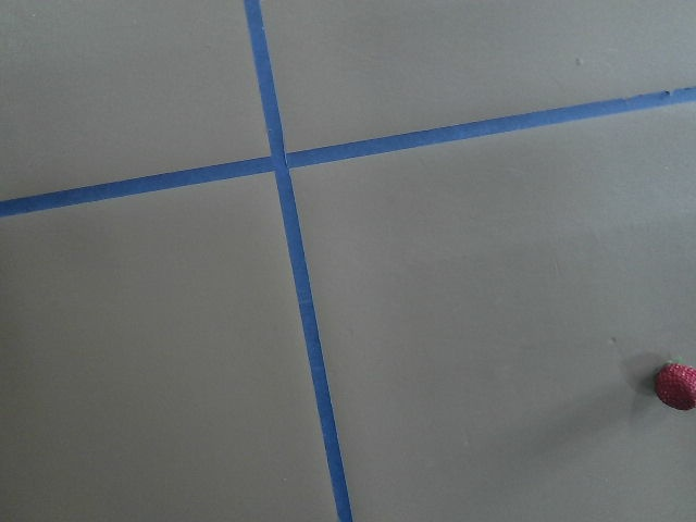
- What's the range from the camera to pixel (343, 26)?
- about 12.7 inches
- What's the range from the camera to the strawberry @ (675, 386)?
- about 13.1 inches
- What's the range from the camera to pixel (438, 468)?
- about 13.9 inches
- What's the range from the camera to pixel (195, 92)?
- about 12.6 inches
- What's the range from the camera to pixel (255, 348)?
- about 13.3 inches
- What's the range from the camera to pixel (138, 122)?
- about 12.6 inches
